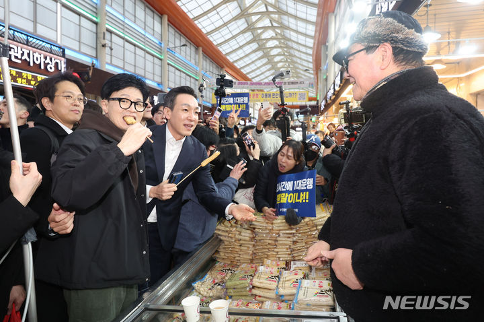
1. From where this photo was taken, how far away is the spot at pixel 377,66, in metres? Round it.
1.16 metres
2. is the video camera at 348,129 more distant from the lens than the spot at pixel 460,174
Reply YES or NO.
YES
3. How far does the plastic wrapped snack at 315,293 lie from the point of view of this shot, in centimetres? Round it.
166 centimetres
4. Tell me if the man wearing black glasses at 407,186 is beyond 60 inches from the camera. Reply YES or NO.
NO
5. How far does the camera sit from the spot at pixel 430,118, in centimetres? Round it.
98 centimetres
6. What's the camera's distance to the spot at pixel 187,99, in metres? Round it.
2.09 metres
